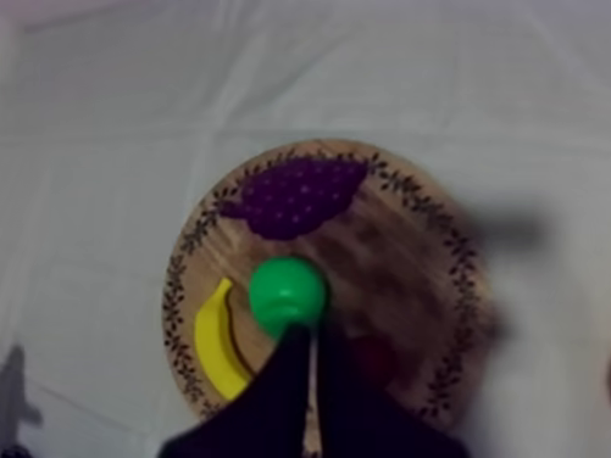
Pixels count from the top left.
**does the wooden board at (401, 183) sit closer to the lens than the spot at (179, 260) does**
Yes.

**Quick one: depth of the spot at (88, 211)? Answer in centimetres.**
The depth is 52.6 centimetres.

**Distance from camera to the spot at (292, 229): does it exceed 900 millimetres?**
No.

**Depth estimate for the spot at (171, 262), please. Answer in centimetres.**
About 45.8 centimetres from the camera.

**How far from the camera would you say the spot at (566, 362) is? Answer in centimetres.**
It's 32.5 centimetres away.

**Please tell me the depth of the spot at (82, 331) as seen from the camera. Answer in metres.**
0.497 metres, roughly.

